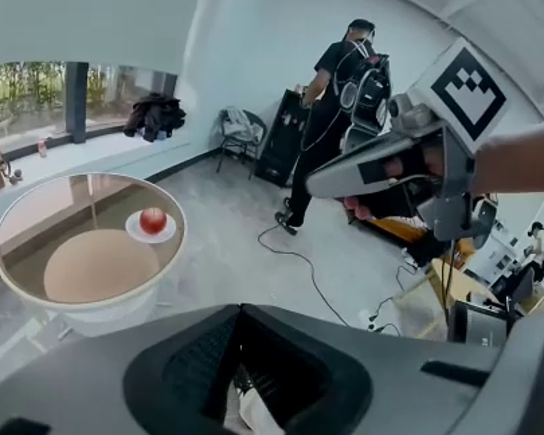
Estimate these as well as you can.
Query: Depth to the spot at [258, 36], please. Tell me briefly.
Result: Maybe 6.8 ft.
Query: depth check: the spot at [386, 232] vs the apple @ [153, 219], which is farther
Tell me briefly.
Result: the spot at [386, 232]
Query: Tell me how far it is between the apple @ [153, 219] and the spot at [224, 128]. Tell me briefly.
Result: Somewhere around 6.5 ft.
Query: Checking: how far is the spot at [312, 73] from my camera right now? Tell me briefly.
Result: Maybe 7.4 ft.
